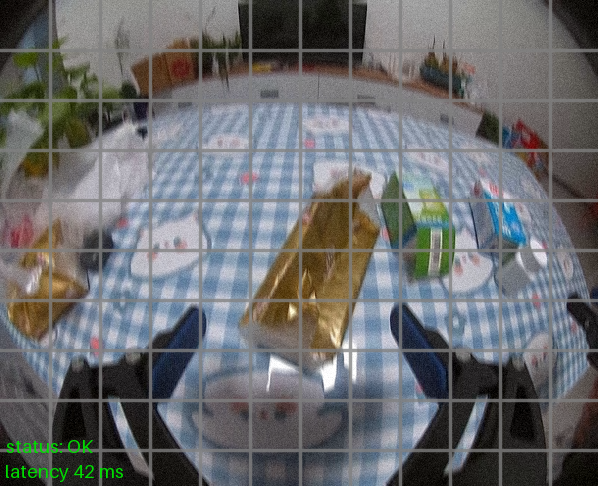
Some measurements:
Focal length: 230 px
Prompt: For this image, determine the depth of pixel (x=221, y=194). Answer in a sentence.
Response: From the lens, pixel (x=221, y=194) is about 273 mm away.

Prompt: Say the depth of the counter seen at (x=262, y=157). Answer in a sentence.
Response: The distance between the camera and the counter seen at (x=262, y=157) comes out to 317 mm.

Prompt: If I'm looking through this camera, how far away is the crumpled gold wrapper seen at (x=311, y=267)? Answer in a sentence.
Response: From where the picture was taken, the crumpled gold wrapper seen at (x=311, y=267) is about 160 mm away.

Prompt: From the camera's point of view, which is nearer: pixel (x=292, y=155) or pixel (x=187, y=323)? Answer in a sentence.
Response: Of pixel (x=292, y=155) and pixel (x=187, y=323), the one in front from the camera's view is pixel (x=187, y=323).

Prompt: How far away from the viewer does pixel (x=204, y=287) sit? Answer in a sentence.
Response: Pixel (x=204, y=287) is at a depth of 205 mm.

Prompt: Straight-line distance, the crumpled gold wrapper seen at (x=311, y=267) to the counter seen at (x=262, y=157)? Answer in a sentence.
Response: The 3D distance between the crumpled gold wrapper seen at (x=311, y=267) and the counter seen at (x=262, y=157) comes to 221 mm.

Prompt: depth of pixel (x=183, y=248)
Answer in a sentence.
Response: Looking through the camera, pixel (x=183, y=248) is about 229 mm away.

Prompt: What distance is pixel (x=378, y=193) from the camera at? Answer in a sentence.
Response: In this image, the depth of pixel (x=378, y=193) is roughly 275 mm.

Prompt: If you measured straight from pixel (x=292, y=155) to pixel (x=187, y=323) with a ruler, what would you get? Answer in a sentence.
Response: The straight-line distance between pixel (x=292, y=155) and pixel (x=187, y=323) is 286 mm.

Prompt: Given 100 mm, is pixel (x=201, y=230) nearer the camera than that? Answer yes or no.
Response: no

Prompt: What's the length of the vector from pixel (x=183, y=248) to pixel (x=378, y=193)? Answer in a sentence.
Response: In the real scene, pixel (x=183, y=248) and pixel (x=378, y=193) are separated by 242 mm, point to point.

